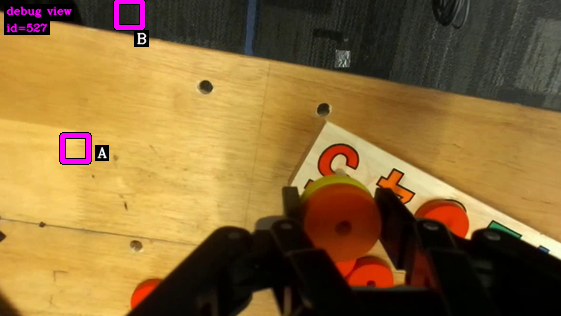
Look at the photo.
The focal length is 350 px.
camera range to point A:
23.9cm
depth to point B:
101.0cm
